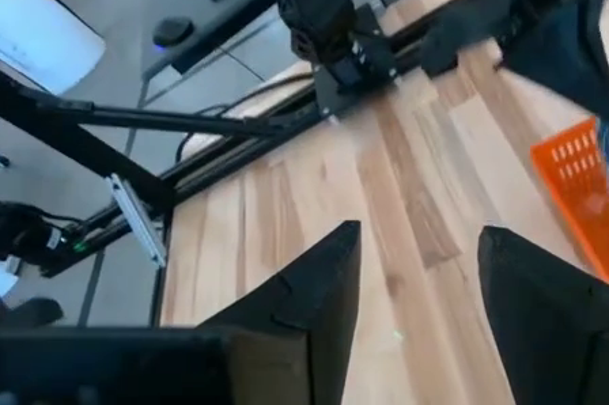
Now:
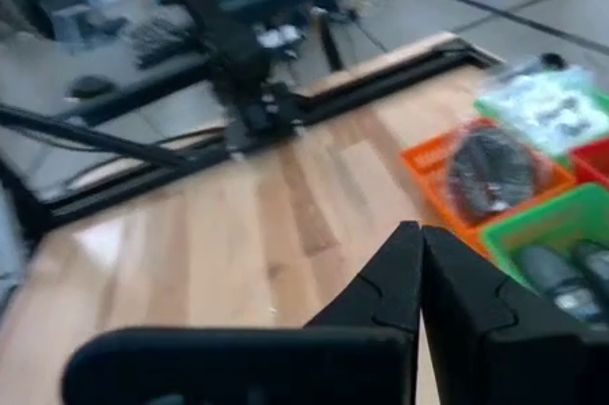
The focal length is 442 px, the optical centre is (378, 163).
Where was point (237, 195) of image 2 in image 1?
[339, 172]
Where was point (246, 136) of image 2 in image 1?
[338, 94]
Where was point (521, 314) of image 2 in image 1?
on the gripper
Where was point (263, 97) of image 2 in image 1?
[352, 48]
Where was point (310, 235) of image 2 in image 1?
[425, 237]
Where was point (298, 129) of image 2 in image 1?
[394, 80]
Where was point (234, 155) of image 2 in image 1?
[328, 118]
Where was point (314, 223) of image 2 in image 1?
[429, 220]
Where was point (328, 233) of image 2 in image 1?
[446, 235]
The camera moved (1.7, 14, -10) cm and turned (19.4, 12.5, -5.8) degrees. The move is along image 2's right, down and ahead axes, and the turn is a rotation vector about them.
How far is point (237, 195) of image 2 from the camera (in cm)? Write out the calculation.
Match in image 1: (339, 172)
Lens distortion: small
Corrected for the turn = (339, 172) rotated by (-19.4, -12.5, 5.8) degrees = (222, 323)
Parallax in y = 323 − 195 = 128 px
Pixels from centre = 323 − 163 = 160 px
Depth = (focal length × move down − pixels from centre × move ahead) / parallax = (442 × 14 − 160 × (-10)) / 128 = (6188 − (-1600)) / 128 = 7788 / 128 = 60.8 cm
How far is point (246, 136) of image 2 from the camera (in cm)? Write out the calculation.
Match in image 1: (338, 94)
Lens distortion: small
Corrected for the turn = (338, 94) rotated by (-19.4, -12.5, 5.8) degrees = (236, 237)
Parallax in y = 237 − 136 = 101 px
Pixels from centre = 237 − 163 = 74 px
Depth = (focal length × move down − pixels from centre × move ahead) / parallax = (442 × 14 − 74 × (-10)) / 101 = (6188 − (-740)) / 101 = 6928 / 101 = 68.6 cm
